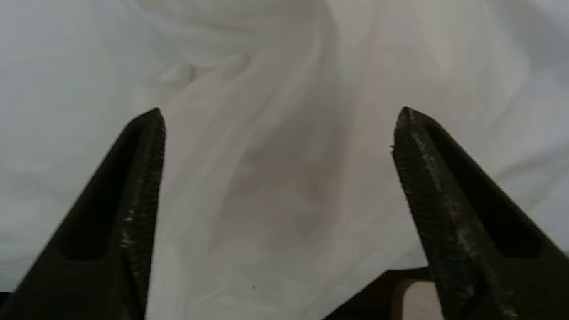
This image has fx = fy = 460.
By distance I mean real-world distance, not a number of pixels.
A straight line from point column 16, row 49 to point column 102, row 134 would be 6.6 centimeters long.
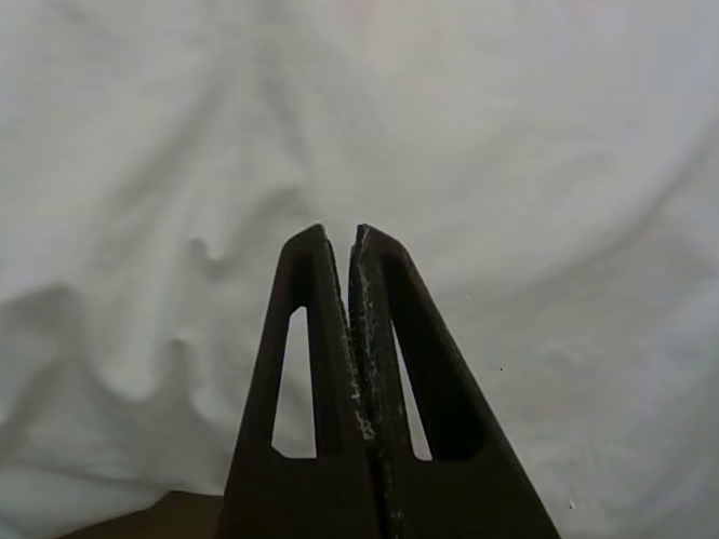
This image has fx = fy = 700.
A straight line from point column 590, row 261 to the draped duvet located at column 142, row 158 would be 18.0 centimeters long.
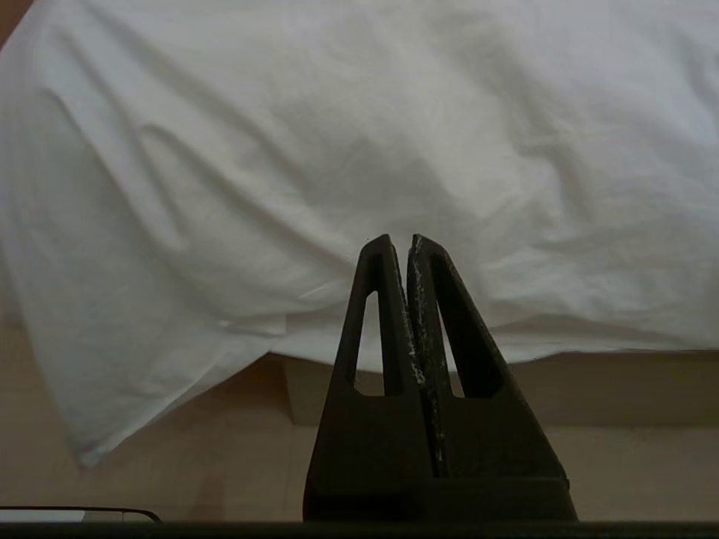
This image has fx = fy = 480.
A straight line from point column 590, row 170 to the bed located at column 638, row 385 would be 48.7 centimeters long.
